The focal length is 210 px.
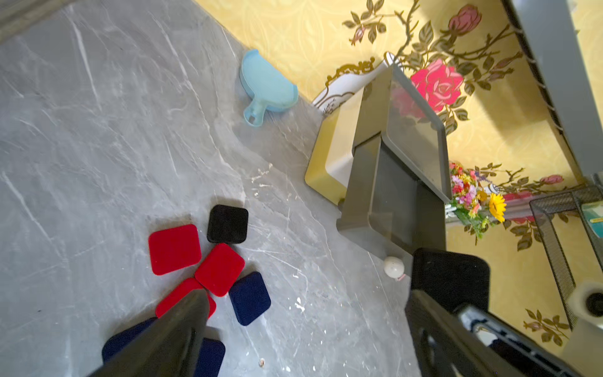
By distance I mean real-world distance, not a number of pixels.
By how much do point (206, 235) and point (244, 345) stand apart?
16.8 centimetres

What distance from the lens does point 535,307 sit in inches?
23.67

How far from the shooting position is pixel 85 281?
0.824ft

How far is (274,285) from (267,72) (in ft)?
1.43

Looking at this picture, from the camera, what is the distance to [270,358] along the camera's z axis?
344mm

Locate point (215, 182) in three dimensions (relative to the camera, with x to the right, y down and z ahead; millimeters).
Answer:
(-148, -10, 367)

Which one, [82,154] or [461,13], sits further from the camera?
[461,13]

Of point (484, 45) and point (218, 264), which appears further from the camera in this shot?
point (484, 45)

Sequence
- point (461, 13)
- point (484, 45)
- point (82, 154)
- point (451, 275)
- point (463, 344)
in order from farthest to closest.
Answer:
point (484, 45) → point (461, 13) → point (82, 154) → point (451, 275) → point (463, 344)

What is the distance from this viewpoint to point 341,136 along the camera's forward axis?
42.3cm

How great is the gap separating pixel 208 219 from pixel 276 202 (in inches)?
5.15

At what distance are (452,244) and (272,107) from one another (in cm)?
85.0

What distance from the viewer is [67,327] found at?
0.771ft

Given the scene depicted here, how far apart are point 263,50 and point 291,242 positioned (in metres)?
0.42

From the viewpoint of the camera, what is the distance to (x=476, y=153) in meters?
0.59

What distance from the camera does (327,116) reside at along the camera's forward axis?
588mm

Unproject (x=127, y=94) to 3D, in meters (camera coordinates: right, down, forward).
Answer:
(-0.266, -0.135, 0.322)

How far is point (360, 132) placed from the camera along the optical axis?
1.217 feet

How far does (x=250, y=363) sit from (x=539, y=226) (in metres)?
0.79

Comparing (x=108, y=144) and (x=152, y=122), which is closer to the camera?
(x=108, y=144)

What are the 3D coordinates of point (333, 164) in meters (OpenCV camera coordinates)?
(0.062, -0.044, 0.405)

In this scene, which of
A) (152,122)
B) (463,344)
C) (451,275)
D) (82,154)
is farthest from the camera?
(152,122)

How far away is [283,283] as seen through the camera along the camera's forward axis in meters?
0.39
